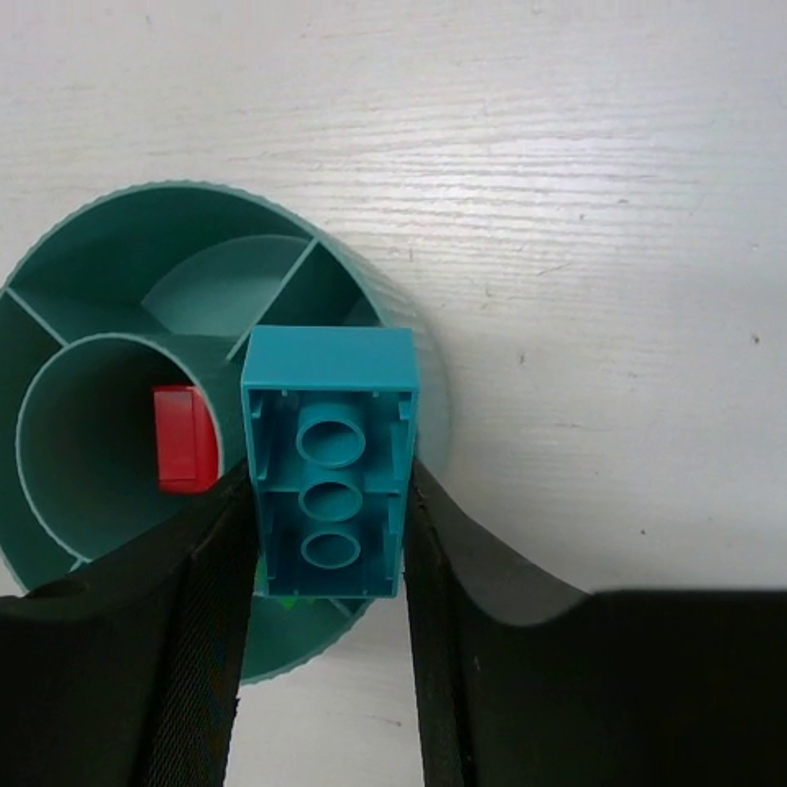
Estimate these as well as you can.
Prompt: In the real world, how wide is the blue brick seen at (328, 392)?
[a] 3.1 centimeters
[b] 6.6 centimeters
Response: a

Prompt: what's the real distance the red lego seen at (186, 438) to the blue brick seen at (328, 392)
[a] 5.8 centimeters
[b] 4.0 centimeters
[c] 8.5 centimeters
[d] 2.7 centimeters
Response: c

Prompt: How much distance separates the camera from the blue brick seen at (328, 392)?
[a] 26.0 centimeters
[b] 55.8 centimeters
[c] 12.2 centimeters
[d] 119.4 centimeters
Response: c

Prompt: What's the range from the camera to the red lego seen at (186, 438)?
[a] 41.6 centimeters
[b] 19.1 centimeters
Response: b

